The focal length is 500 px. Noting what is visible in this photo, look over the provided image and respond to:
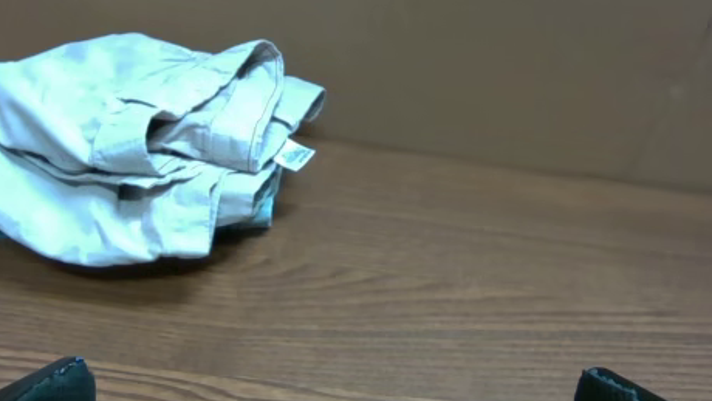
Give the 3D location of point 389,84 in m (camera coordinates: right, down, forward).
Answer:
(0.038, -0.133, 0.579)

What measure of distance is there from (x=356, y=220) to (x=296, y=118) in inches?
4.28

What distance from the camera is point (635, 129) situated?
60.6 cm

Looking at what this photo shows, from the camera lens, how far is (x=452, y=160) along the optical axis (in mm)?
623

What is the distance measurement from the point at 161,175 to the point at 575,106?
1.544 feet

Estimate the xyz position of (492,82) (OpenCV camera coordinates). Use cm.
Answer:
(15.4, -13.3, 57.6)

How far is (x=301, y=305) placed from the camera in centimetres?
35.6

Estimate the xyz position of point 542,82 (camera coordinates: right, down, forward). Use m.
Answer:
(0.210, -0.132, 0.575)

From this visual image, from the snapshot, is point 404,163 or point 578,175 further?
point 578,175

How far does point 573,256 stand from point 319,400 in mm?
296

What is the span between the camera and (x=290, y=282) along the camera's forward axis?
0.377 metres

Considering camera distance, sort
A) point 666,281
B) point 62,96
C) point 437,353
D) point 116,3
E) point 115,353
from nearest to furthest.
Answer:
point 115,353 < point 437,353 < point 62,96 < point 666,281 < point 116,3

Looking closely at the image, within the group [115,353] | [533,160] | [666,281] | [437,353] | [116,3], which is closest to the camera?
[115,353]

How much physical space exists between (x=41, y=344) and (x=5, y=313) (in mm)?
39

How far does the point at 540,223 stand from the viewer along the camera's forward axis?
1.698 feet

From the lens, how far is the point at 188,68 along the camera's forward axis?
1.396ft

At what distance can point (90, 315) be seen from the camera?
318mm

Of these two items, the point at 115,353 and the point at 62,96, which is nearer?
the point at 115,353

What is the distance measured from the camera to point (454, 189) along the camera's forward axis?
555 mm

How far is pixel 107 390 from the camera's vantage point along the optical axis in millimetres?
271

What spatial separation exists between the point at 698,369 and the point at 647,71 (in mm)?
342

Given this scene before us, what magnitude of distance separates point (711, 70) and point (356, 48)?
39.2 cm

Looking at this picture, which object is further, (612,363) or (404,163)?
(404,163)
